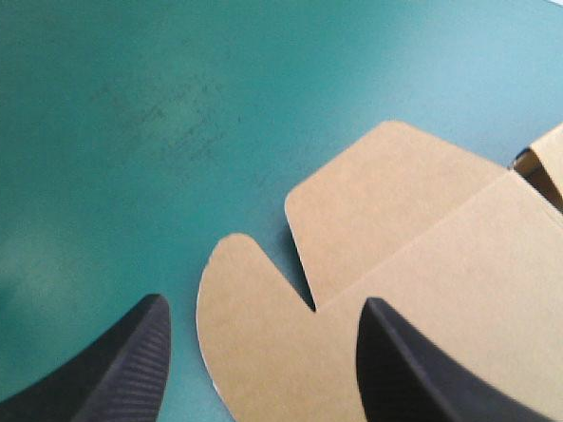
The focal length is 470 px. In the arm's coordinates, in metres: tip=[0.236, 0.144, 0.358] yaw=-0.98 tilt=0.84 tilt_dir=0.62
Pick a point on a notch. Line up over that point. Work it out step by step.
Notch: at (311, 302)
Going straight down, the gripper lands at: (264, 409)
Gap right in the image: about 0.040 m
Gap up in the image: about 0.086 m
Image right, in the arm's axes = (cos(yaw), sin(yaw)) = (cos(-0.98), sin(-0.98)) = (0.557, -0.830)
Image up, in the arm's axes = (-sin(yaw), cos(yaw)) = (0.830, 0.557)
Move = gap right * image right + gap up * image up = 0.040 * (0.557, -0.830) + 0.086 * (0.830, 0.557) = (0.094, 0.015) m
Target = tip + move = (0.236, 0.144) + (0.094, 0.015) = (0.330, 0.159) m
Length of the move = sqrt(0.094^2 + 0.015^2) = 0.095 m
Lined up to begin with (within 0.02 m)? 0.095 >= 0.02, so no
